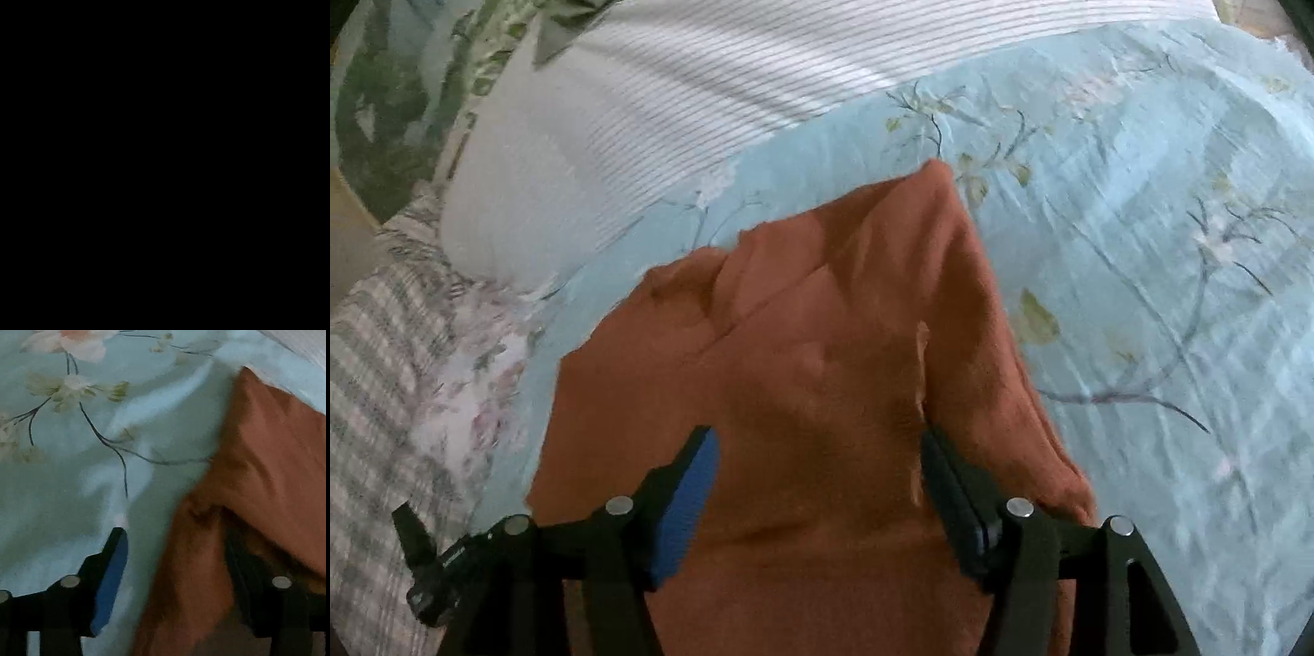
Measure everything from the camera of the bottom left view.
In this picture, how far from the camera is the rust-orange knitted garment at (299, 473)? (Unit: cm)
Roughly 23.1 centimetres.
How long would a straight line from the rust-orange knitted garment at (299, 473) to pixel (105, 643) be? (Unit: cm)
Roughly 22.9 centimetres.
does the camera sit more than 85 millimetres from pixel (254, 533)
Yes.
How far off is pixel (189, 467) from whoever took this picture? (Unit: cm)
Roughly 19.3 centimetres.
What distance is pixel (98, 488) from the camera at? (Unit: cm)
Roughly 15.5 centimetres.
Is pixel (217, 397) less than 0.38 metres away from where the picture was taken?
Yes.
